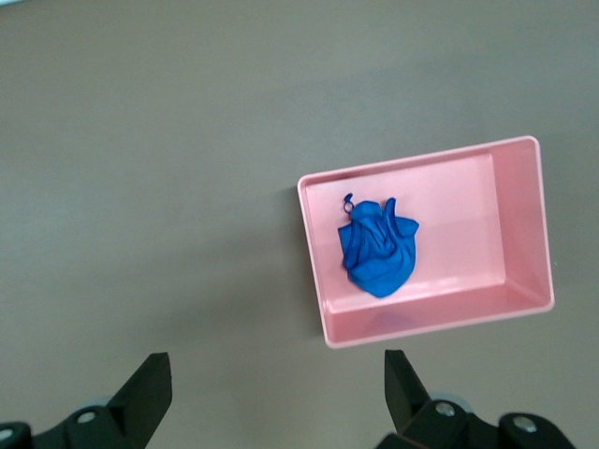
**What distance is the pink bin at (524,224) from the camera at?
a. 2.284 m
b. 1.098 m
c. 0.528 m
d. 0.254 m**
c.

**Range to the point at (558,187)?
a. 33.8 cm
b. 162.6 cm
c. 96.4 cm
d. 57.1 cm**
d.

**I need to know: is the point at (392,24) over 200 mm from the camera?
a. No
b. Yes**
b.

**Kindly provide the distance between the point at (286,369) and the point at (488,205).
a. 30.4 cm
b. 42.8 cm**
b.

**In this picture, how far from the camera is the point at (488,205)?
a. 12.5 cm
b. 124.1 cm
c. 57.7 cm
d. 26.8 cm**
c.

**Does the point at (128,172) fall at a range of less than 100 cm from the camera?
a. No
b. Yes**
b.

